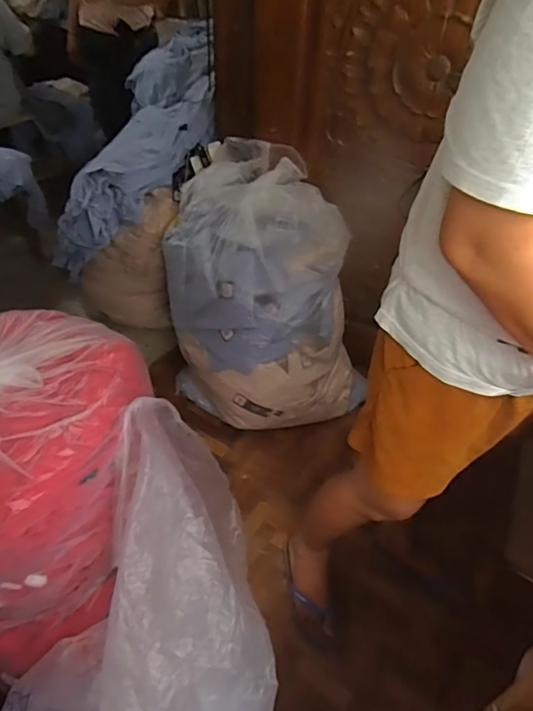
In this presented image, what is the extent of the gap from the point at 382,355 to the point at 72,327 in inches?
22.85

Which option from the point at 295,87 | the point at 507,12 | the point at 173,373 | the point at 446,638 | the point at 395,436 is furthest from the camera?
the point at 173,373

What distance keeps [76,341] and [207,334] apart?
0.610 m

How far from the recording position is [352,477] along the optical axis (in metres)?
0.996

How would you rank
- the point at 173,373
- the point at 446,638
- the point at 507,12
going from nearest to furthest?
the point at 507,12, the point at 446,638, the point at 173,373

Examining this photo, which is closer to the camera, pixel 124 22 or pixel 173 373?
pixel 173 373

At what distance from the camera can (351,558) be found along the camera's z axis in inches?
52.79

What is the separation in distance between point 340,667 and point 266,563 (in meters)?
0.322

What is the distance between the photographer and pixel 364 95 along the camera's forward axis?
1.368 metres

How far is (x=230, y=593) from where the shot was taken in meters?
0.831

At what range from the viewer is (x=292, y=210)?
4.486 ft

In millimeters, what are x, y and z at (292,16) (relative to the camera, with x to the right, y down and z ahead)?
(69, -895, 1337)

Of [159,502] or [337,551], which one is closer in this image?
[159,502]

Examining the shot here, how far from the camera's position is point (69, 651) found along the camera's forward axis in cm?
88.8

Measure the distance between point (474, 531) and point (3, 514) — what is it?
1.207 metres

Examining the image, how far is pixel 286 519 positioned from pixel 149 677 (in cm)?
76.6

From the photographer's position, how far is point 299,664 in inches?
48.03

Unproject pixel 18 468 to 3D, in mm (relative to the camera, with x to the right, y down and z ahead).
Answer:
(-364, 166, 745)

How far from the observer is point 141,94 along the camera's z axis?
204.6 centimetres

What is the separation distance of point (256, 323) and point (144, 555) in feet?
2.489

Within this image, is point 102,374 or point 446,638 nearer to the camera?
point 102,374

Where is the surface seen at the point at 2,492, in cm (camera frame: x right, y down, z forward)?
(-38.0, 19.7, 72.8)

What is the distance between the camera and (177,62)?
6.610ft
